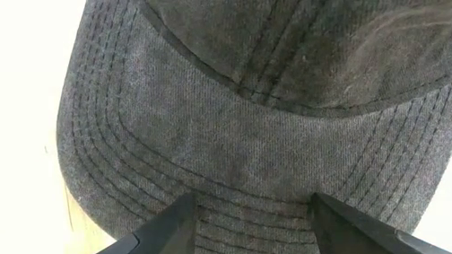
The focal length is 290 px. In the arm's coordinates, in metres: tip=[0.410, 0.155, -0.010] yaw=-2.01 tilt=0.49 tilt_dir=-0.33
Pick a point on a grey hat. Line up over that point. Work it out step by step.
Grey hat: pixel (254, 103)
Going straight down, the gripper lands at: (261, 210)
Offset right in the picture ≈ -0.003 m
Offset up in the picture ≈ 0.035 m
Picture right, in the arm's axes = (cos(yaw), sin(yaw)) = (cos(-2.01), sin(-2.01)) = (-0.425, -0.905)
Picture up, in the arm's axes = (-sin(yaw), cos(yaw)) = (0.905, -0.425)
Move = offset right · picture right + offset up · picture up = -0.003 · (-0.425, -0.905) + 0.035 · (0.905, -0.425) = (0.033, -0.012) m
New position = tip + move = (0.410, 0.155) + (0.033, -0.012) = (0.443, 0.143) m
Length of the move = √(0.033² + (-0.012)²) = 0.035 m
Lined up already (within 0.02 m)? 0.035 ≥ 0.02, so no
